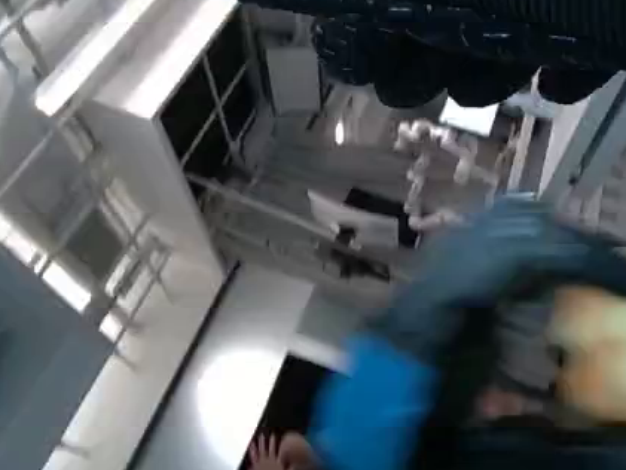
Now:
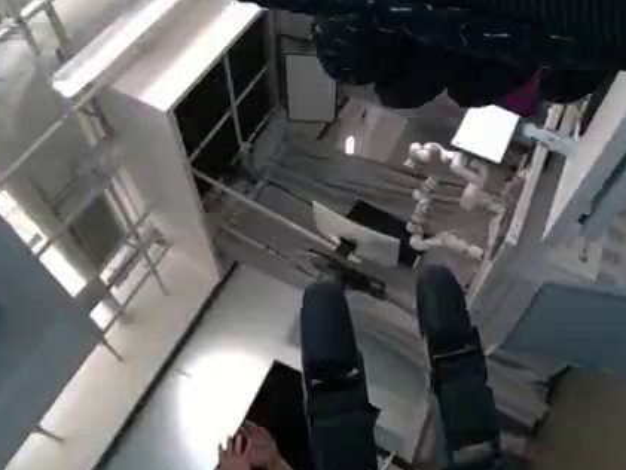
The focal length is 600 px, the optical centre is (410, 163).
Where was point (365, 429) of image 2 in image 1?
moved
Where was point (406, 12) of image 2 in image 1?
on the gripper
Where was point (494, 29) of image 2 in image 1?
on the gripper
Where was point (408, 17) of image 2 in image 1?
on the gripper
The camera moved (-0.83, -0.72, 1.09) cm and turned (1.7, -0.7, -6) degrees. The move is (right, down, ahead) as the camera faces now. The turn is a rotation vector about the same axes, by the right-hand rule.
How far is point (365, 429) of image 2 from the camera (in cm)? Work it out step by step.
In image 1: it moved, so can't triangulate
Estimated depth ≈ 17.7 cm
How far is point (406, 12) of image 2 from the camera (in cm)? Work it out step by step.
In image 1: it moves with the camera, so can't triangulate
Estimated depth ≈ 8.2 cm
